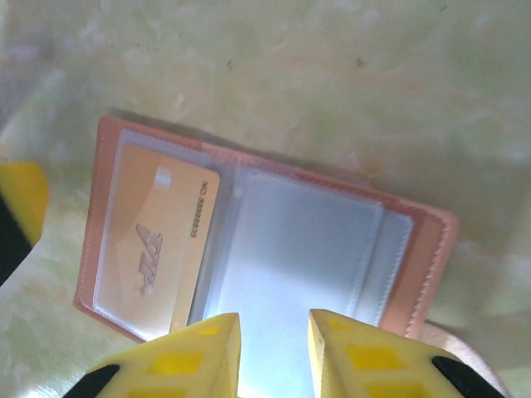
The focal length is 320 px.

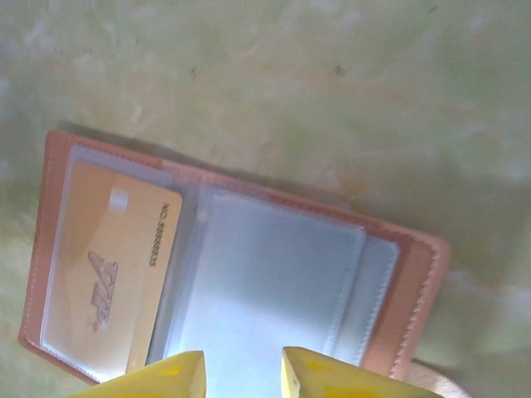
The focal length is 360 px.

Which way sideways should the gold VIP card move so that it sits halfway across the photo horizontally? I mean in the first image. Right.
